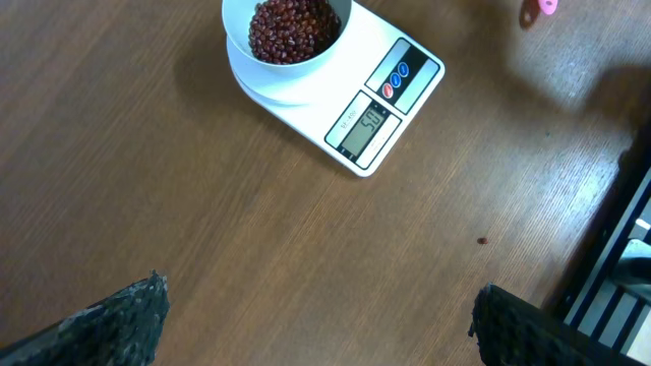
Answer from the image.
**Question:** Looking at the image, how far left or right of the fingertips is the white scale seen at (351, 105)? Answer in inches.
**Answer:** 1.0in right

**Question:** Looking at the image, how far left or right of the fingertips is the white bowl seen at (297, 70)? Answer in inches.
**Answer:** 1.1in left

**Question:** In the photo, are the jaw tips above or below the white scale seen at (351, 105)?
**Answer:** below

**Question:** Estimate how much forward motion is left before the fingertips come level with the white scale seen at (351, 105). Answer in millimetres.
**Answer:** 277mm

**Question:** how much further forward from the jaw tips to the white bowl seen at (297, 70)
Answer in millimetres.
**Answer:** 252mm

